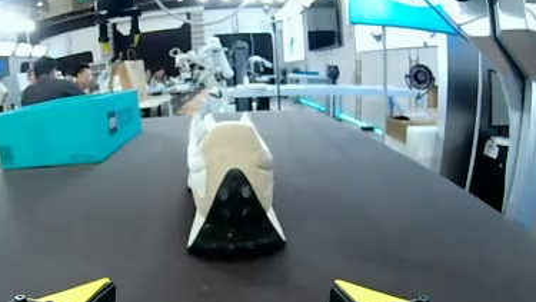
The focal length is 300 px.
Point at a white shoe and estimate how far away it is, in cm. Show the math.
Position in the image: (229, 159)
Endpoints: (236, 120), (236, 254)
Span in the image = 254 − 120 = 134 px
Physical span ≈ 11.7 cm
Depth = focal length × physical span ÷ span in the image = 300 × 11.7 ÷ 134 = 26.2 cm
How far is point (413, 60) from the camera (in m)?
3.171
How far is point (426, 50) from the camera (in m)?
2.865
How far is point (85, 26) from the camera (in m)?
5.867
